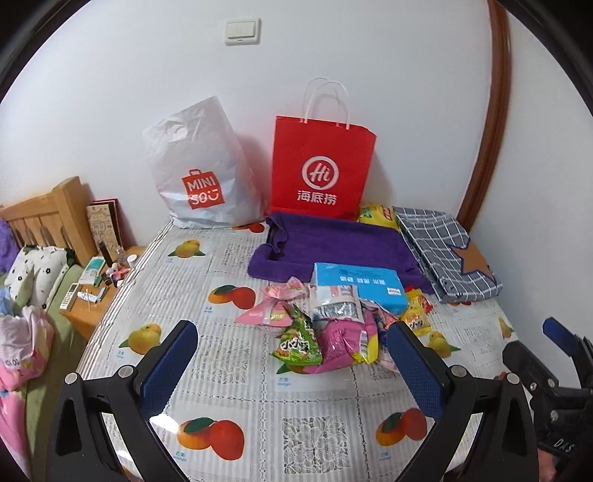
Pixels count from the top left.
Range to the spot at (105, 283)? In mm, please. 566 mm.
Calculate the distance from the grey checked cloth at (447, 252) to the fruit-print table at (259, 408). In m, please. 0.591 m.
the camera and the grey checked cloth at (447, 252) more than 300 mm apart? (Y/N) Y.
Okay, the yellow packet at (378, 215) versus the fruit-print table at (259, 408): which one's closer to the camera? The fruit-print table.
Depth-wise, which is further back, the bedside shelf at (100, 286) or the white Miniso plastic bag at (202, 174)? The bedside shelf.
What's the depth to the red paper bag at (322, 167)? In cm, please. 49.9 cm.
